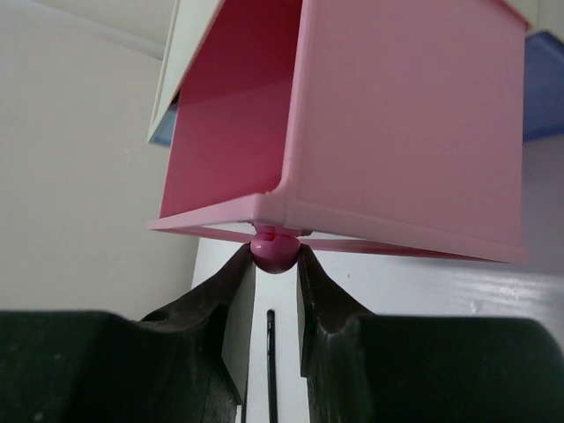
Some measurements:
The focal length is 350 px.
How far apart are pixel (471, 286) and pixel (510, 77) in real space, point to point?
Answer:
about 12.2 cm
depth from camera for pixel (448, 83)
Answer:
about 8.4 cm
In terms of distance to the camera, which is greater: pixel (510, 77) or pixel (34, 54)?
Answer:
pixel (34, 54)
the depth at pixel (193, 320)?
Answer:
about 7.0 cm
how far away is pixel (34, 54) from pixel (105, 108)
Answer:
about 15.0 cm
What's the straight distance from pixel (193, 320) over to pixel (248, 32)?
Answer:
about 17.4 cm
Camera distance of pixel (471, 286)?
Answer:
about 18.3 cm
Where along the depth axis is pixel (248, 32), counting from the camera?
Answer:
about 19.4 cm
